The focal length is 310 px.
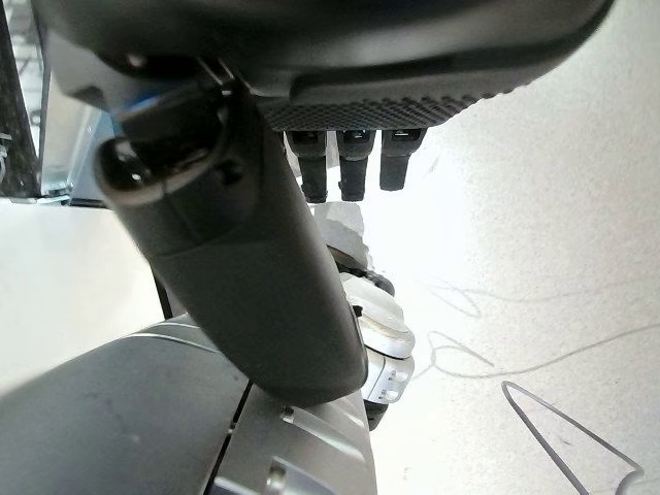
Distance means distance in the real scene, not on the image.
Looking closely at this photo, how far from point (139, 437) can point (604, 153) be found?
32.87 inches

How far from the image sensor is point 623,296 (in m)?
0.619

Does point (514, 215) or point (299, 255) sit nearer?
point (299, 255)

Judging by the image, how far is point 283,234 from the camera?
0.206ft

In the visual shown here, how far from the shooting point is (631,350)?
622 mm

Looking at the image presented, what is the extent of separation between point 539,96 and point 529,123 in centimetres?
5.5

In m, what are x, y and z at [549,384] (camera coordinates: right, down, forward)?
(0.459, 0.262, 0.649)

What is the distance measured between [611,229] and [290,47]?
0.802 meters

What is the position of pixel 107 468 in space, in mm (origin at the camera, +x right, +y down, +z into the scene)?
(-52, 50, 73)

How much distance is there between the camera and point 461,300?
26.11 inches

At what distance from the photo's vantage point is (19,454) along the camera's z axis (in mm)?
68

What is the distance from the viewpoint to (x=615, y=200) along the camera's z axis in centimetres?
61.2

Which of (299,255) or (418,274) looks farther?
(418,274)

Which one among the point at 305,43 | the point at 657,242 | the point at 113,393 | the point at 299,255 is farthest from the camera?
the point at 657,242

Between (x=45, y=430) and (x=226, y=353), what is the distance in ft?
0.147

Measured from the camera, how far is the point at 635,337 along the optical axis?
619 millimetres

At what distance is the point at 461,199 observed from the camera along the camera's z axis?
0.651 meters

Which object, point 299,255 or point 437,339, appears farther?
point 437,339

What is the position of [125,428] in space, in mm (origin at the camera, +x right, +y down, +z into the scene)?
(-54, 45, 83)

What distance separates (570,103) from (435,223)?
34.7 centimetres

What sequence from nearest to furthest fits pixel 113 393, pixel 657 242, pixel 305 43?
1. pixel 305 43
2. pixel 113 393
3. pixel 657 242

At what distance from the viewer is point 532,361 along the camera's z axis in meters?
0.651

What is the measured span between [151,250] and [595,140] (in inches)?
32.32
